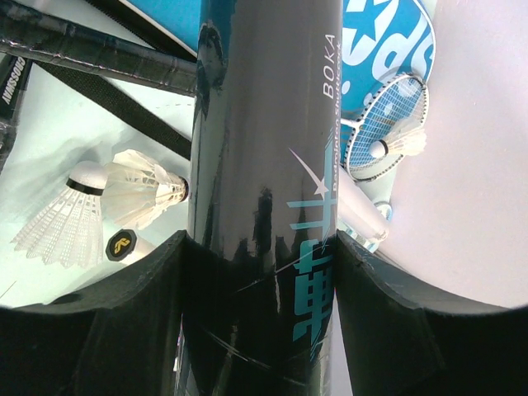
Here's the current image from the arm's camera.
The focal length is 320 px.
Prompt: In a frame centered on the white shuttlecock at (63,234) with image x pointing right, is the x coordinate of the black tube at (262,198) negative or positive?
Response: positive

Prompt: In a mirror-image copy of the picture, is the white tube at (358,212) farther left than the white shuttlecock?
Response: yes

Prompt: As the camera sees it, on which side, right or left, is the white tube at (358,212) free to be touched without a sideways swipe also catching the black tube at (262,198)?
Response: right

Prompt: If someone denied that the white tube at (358,212) is farther from the camera than the black tube at (262,198), would they be right or wrong?
Response: wrong

